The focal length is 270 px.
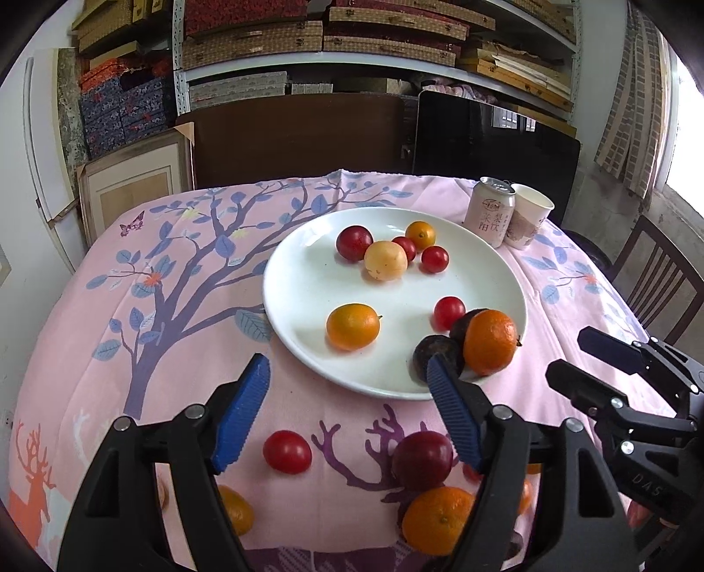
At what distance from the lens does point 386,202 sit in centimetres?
41.4

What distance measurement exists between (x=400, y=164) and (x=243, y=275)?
3.071 feet

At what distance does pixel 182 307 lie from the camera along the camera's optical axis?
0.804 ft

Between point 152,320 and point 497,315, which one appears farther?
point 152,320

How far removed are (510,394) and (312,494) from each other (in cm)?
17.6

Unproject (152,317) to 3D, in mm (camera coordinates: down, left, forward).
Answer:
(29, 208, 232)

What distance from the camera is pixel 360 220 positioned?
331mm

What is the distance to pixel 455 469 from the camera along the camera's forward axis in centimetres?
14.9

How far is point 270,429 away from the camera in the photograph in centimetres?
16.9

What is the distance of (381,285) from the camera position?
0.28 metres

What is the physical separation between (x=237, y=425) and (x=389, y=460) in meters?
0.12

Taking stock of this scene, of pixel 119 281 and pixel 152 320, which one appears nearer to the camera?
pixel 152 320

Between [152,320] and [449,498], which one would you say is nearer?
[449,498]

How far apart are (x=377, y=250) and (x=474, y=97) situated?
45.54 inches

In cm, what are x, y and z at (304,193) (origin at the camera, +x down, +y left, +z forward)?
(-15.3, 7.0, 40.9)

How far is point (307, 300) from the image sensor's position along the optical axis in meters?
0.26

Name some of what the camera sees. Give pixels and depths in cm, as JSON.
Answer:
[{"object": "tomato", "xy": [287, 452], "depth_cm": 13.7}, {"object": "paper cup", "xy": [528, 216], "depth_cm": 30.7}, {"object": "kumquat", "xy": [353, 327], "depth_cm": 20.1}, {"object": "drink can", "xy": [489, 209], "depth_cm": 30.8}, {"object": "yellow plum", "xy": [384, 261], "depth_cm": 25.7}, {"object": "orange mandarin", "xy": [489, 341], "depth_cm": 15.6}]

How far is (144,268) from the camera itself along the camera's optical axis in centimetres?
28.7
